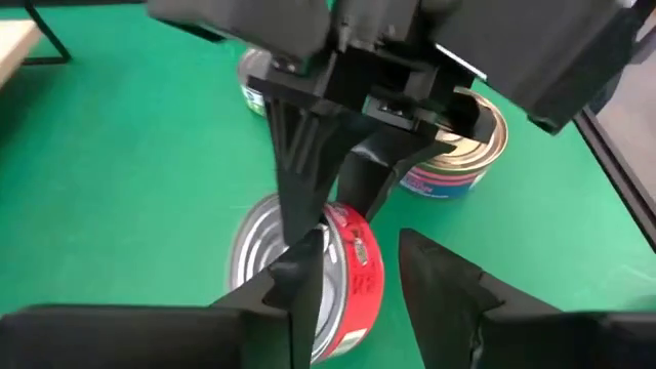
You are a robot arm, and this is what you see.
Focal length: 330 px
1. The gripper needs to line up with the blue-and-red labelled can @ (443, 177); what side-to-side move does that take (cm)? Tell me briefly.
About 6.5 centimeters right, I think.
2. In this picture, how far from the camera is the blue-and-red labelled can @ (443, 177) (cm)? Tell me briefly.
Estimated at 22.3 centimeters.
